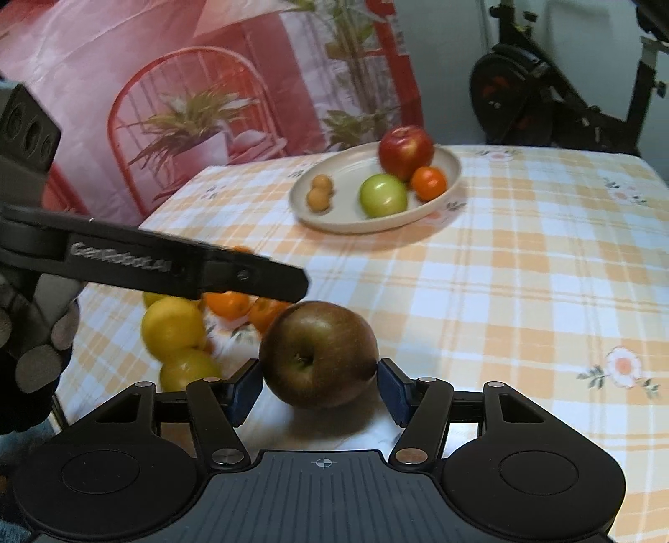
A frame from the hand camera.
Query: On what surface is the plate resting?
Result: A table with a checked, floral tablecloth
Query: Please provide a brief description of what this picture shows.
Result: A black gripper is positioned around a brownish, round fruit, with more fruit nearby and a plate of assorted items farther back.
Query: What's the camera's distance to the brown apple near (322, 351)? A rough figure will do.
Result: Approx. 0.12 metres.
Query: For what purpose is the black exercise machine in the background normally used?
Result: Indoor cycling exercise
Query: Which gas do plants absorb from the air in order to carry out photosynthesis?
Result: Carbon dioxide
